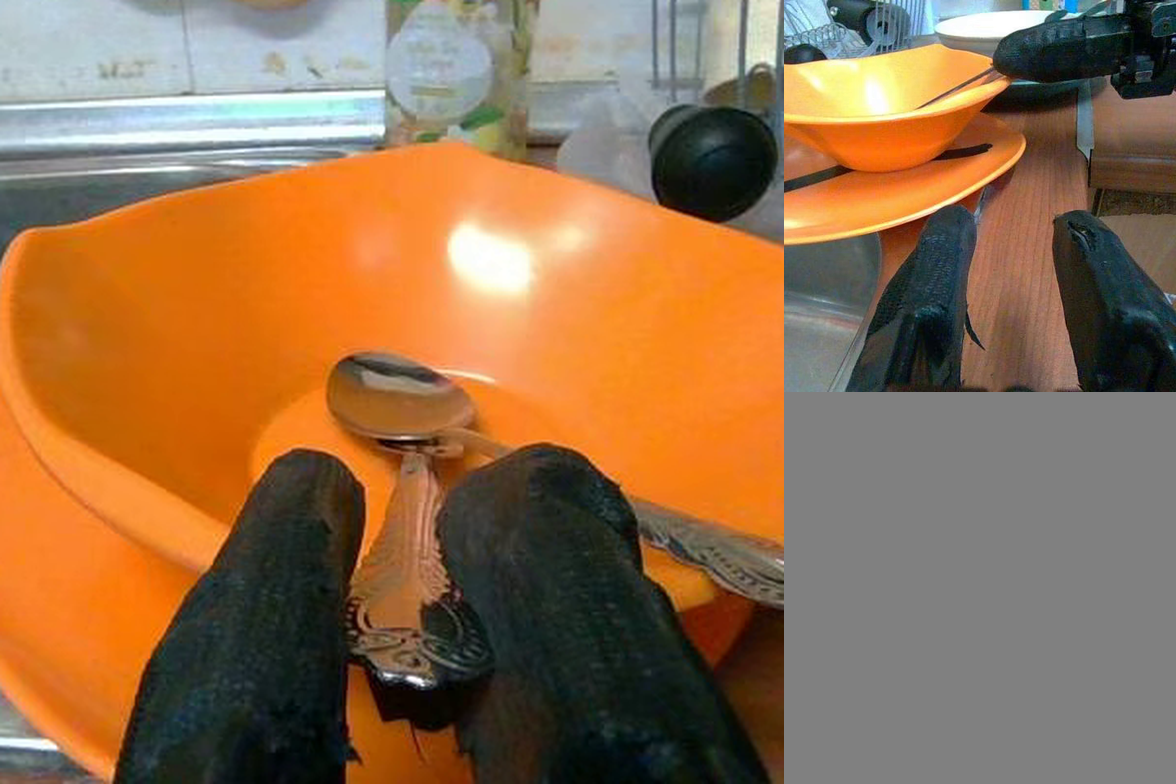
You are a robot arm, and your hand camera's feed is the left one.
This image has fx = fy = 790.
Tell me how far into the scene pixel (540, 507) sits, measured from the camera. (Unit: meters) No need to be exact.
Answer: I'd estimate 0.08 m.
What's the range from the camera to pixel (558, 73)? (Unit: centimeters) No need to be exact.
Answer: 52 cm from the camera.
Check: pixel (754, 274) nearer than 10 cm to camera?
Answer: No
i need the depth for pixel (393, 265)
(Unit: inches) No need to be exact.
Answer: 10 in or so.
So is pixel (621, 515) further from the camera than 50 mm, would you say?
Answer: Yes
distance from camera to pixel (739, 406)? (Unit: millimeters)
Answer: Depth: 178 mm.
